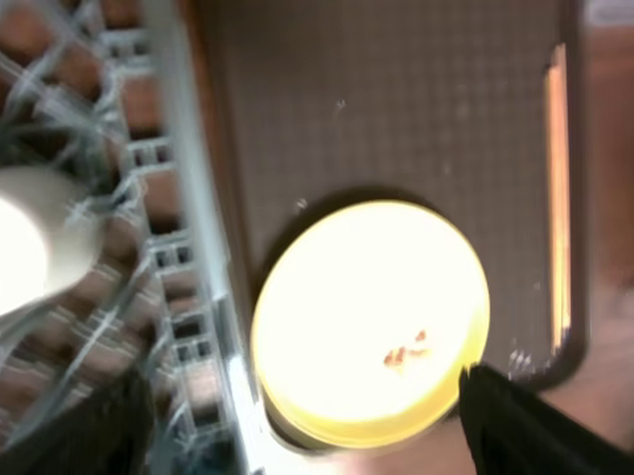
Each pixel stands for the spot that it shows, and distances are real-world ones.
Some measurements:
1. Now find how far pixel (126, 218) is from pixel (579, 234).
Approximately 37.8 cm.
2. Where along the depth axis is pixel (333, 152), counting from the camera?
The camera is 32.3 cm from pixel (333, 152).
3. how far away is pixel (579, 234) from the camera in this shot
39.3 cm from the camera.
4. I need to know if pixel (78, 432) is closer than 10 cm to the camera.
Yes.
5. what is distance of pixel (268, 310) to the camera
Estimated at 31.0 cm.
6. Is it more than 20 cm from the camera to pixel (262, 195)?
Yes.
